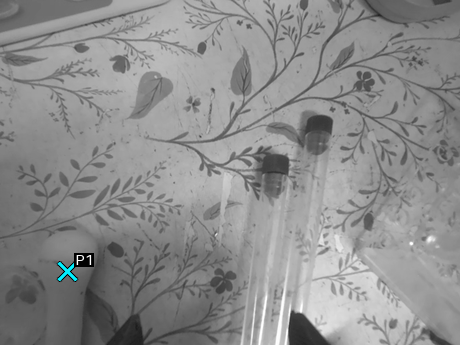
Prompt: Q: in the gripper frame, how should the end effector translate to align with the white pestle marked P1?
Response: It needs 6.6 cm to the left and 1.3 cm up.

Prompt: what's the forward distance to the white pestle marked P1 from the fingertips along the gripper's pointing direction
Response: Roughly 1.7 cm.

